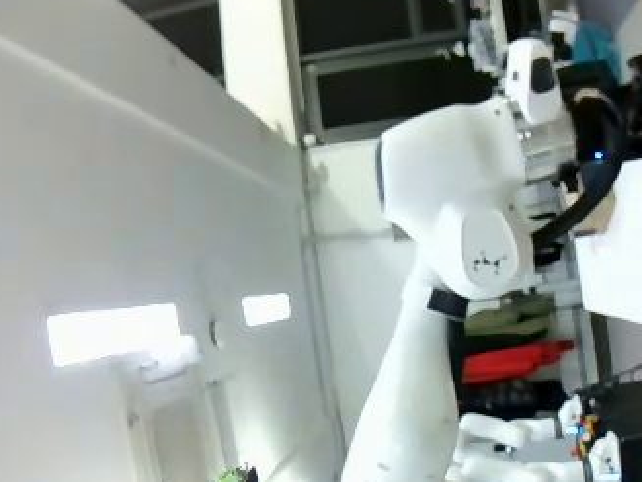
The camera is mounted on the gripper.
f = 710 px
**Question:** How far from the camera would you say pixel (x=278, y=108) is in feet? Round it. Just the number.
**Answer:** 14

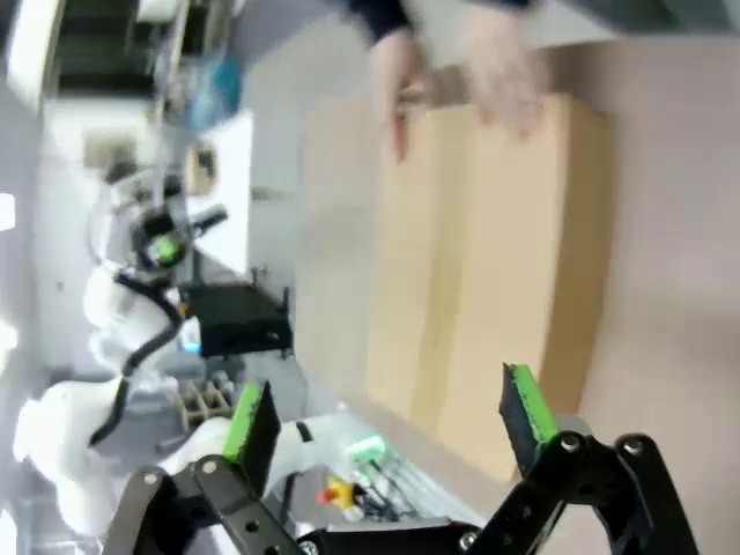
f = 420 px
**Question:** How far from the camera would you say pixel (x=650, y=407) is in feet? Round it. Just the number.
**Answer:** 1

